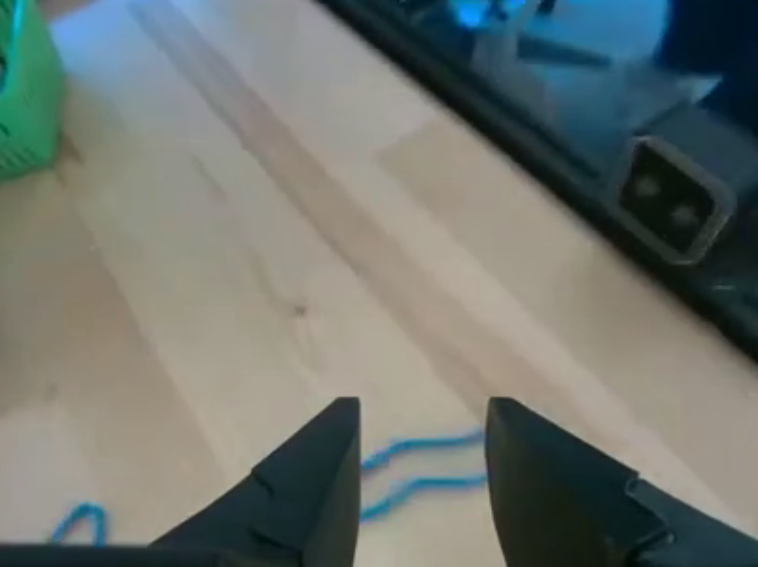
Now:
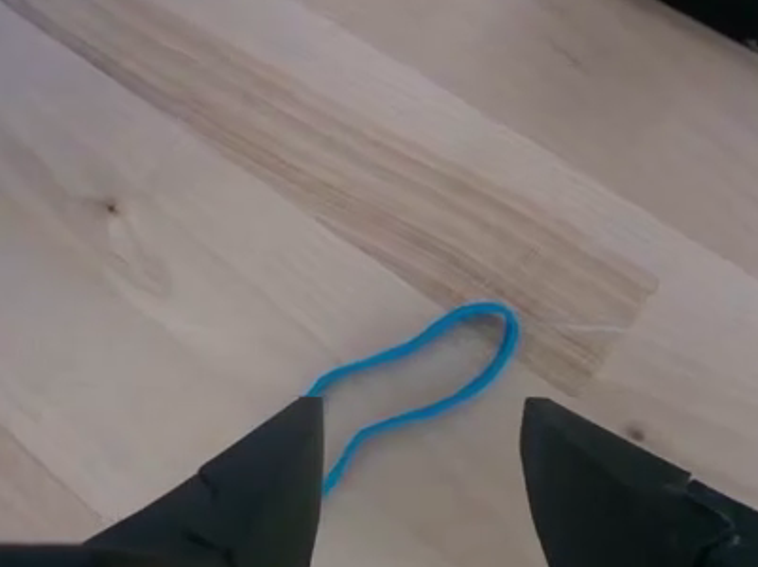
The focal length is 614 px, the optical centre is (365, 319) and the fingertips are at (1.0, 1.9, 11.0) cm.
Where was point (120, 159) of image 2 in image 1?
[315, 286]
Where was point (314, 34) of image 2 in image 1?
[451, 254]
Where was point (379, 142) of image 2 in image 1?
[470, 321]
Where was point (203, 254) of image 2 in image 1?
[348, 353]
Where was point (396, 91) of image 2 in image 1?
[489, 297]
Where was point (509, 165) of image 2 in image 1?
[544, 354]
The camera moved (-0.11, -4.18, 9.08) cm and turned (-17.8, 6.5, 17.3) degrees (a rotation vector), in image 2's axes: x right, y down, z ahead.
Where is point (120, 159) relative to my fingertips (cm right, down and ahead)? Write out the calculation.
In image 1: (315, 286)
Lens distortion: small
Corrected for the turn = (315, 286) rotated by (17.8, -6.5, -17.3) degrees = (200, 115)
Shift in x = 200 - 120 = 80 px
Pixels from centre = 200 - 365 = -165 px
Depth = (focal length × move right - pixels from centre × move ahead) / shift = (614 × (-0.11) - (-165) × 9.08) / 80 = (-67.54 - (-1498.2)) / 80 = 1430.66 / 80 = 17.9 cm
Right of the camera = (x - centre x) × depth / focal length = (120 - 365) × 17.9 / 614 = -7.1 cm
Down from the camera = (y - centre y) × depth / focal length = (159 - 319) × 17.9 / 614 = -4.7 cm
From the fingertips = (right, down, depth) - fingertips = (-7.1, -4.7, 17.9) - (1.0, 1.9, 11.0) = (-8.1, -6.6, 6.9) cm
Would closing now pinch that exact spot? no
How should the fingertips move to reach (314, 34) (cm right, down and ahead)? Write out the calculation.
In image 1: (451, 254)
Lens distortion: small
Corrected for the turn = (451, 254) rotated by (17.8, -6.5, -17.3) degrees = (330, 37)
Shift in x = 330 - 314 = 16 px
Pixels from centre = 330 - 365 = -35 px
Depth = (focal length × move right - pixels from centre × move ahead) / shift = (614 × (-0.11) - (-35) × 9.08) / 16 = (-67.54 - (-317.8)) / 16 = 250.26 / 16 = 15.6 cm
Right of the camera = (x - centre x) × depth / focal length = (314 - 365) × 15.6 / 614 = -1.3 cm
Down from the camera = (y - centre y) × depth / focal length = (34 - 319) × 15.6 / 614 = -7.2 cm
From the fingertips = (right, down, depth) - fingertips = (-1.3, -7.2, 15.6) - (1.0, 1.9, 11.0) = (-2.3, -9.1, 4.6) cm
Would closing now pinch that exact spot? no
